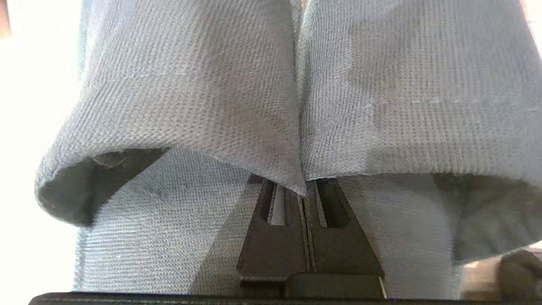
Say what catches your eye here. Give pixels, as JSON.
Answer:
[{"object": "slipper uppers", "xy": [190, 97]}]

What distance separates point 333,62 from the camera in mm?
132

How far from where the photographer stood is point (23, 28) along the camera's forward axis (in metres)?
0.475

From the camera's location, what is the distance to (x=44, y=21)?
18.18 inches
